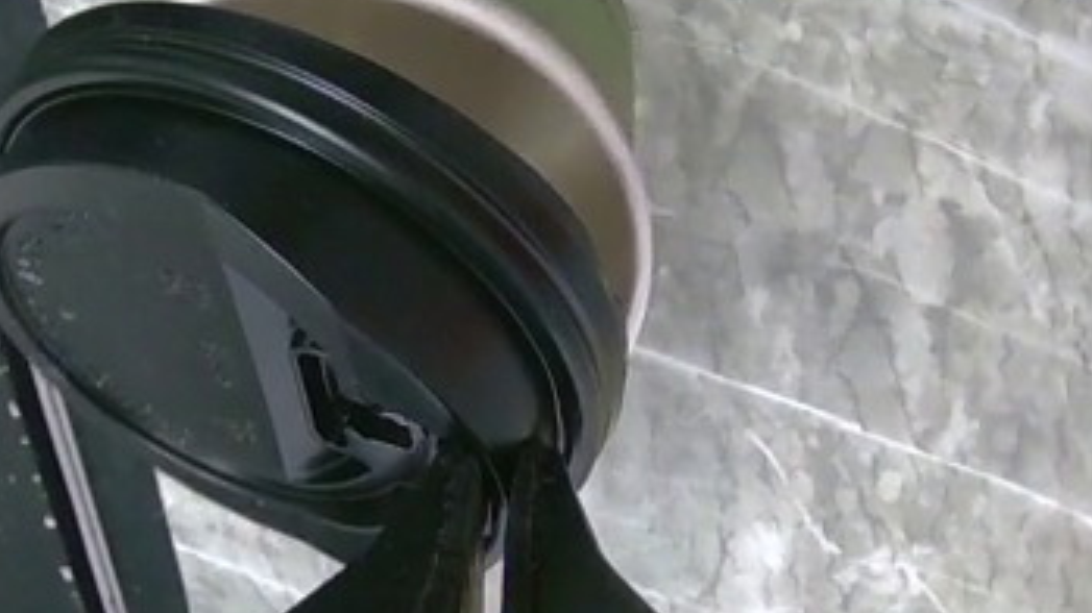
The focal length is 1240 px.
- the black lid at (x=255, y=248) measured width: 8.3 centimeters
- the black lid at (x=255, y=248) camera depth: 13.1 centimeters
